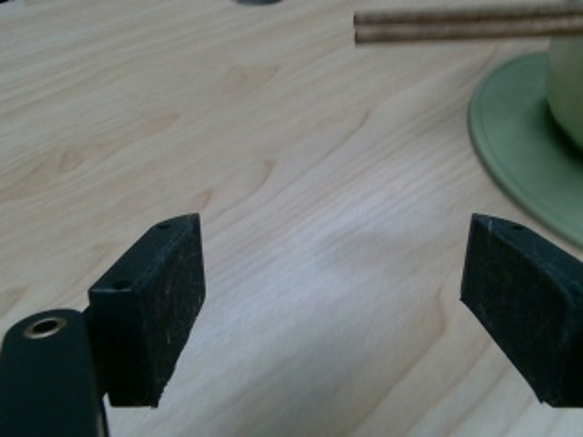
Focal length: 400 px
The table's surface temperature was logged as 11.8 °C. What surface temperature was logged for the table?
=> 11.8 °C
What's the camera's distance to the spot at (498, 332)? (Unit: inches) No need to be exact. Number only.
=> 3
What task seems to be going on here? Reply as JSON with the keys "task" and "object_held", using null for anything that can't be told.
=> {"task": null, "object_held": null}
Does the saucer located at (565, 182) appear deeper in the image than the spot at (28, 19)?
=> No.
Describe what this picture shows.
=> A wrist-camera view shows two black gripper fingers over a light wood-grain table, with a green saucer holding a pale green vessel at the right and a pair of thin brown sticks near the top right.
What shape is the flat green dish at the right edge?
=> Round
